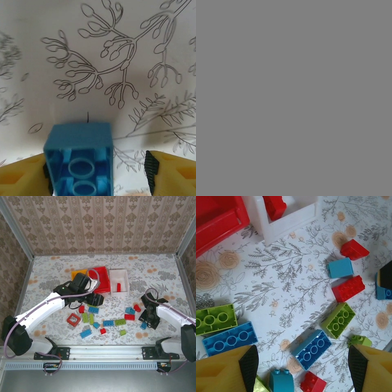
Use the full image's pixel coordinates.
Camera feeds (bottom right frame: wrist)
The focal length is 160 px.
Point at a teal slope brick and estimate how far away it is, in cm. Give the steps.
Location: (281, 379)
Endpoints: (268, 380), (293, 380)
Apparent span = 293 - 268 = 25 px
Actual span ~ 3.7 cm
Distance from the camera = focal length * actual span / apparent span = 160 * 3.7 / 25 = 23.7 cm
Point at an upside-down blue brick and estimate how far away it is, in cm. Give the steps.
Location: (311, 349)
Endpoints: (298, 362), (326, 334)
Apparent span = sqrt((326 - 298)**2 + (362 - 334)**2) = 40 px
Actual span ~ 6.3 cm
Distance from the camera = focal length * actual span / apparent span = 160 * 6.3 / 40 = 25.2 cm
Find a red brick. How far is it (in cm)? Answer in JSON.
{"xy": [312, 383], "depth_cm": 24.7}
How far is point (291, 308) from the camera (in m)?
0.274
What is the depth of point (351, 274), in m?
0.290
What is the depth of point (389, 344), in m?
0.360
